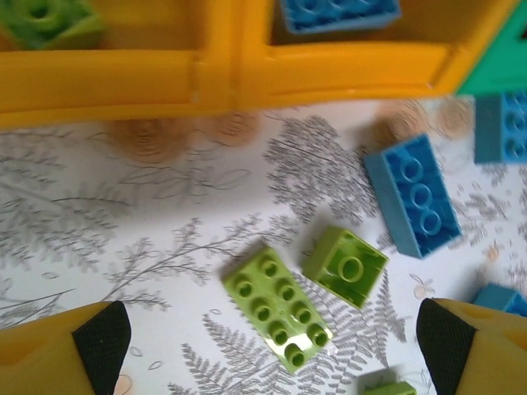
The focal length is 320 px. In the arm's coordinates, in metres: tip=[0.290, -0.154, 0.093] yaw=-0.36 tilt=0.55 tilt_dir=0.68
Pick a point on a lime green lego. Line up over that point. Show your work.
Lime green lego: at (262, 287)
Going straight down, the gripper lands at: (227, 265)
Gap right in the picture: about 0.017 m
Gap up in the picture: about -0.011 m
Picture right, in the arm's axes = (cos(yaw), sin(yaw)) = (cos(-0.36), sin(-0.36)) = (0.936, -0.352)
Picture up, in the arm's axes = (-sin(yaw), cos(yaw)) = (0.352, 0.936)
Move = gap right * picture right + gap up * picture up = 0.017 * (0.936, -0.352) + (-0.011) * (0.352, 0.936) = (0.012, -0.016) m
New position = tip + move = (0.290, -0.154) + (0.012, -0.016) = (0.302, -0.170) m
Distance to move = sqrt(0.012^2 + (-0.016)^2) = 0.02000 m
Lined up to begin with (within 0.02 m)? 0.02000 >= 0.02, so no
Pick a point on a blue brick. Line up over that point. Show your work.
Blue brick: at (403, 172)
Going straight down, the gripper lands at: (227, 265)
Gap right in the picture: about 0.093 m
Gap up in the picture: about 0.048 m
Picture right, in the arm's axes = (cos(yaw), sin(yaw)) = (cos(-0.36), sin(-0.36)) = (0.936, -0.352)
Picture up, in the arm's axes = (-sin(yaw), cos(yaw)) = (0.352, 0.936)
Move = gap right * picture right + gap up * picture up = 0.093 * (0.936, -0.352) + 0.048 * (0.352, 0.936) = (0.104, 0.012) m
New position = tip + move = (0.290, -0.154) + (0.104, 0.012) = (0.394, -0.142) m
Distance to move = sqrt(0.104^2 + 0.012^2) = 0.105 m
Lined up to begin with (within 0.02 m)? 0.105 >= 0.02, so no
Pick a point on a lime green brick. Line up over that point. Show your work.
Lime green brick: at (31, 24)
Going straight down, the gripper lands at: (227, 265)
Gap right in the picture: about -0.079 m
Gap up in the picture: about 0.105 m
Picture right, in the arm's axes = (cos(yaw), sin(yaw)) = (cos(-0.36), sin(-0.36)) = (0.936, -0.352)
Picture up, in the arm's axes = (-sin(yaw), cos(yaw)) = (0.352, 0.936)
Move = gap right * picture right + gap up * picture up = -0.079 * (0.936, -0.352) + 0.105 * (0.352, 0.936) = (-0.037, 0.126) m
New position = tip + move = (0.290, -0.154) + (-0.037, 0.126) = (0.253, -0.028) m
Distance to move = sqrt((-0.037)^2 + 0.126^2) = 0.131 m
Lined up to begin with (within 0.02 m)? 0.131 >= 0.02, so no
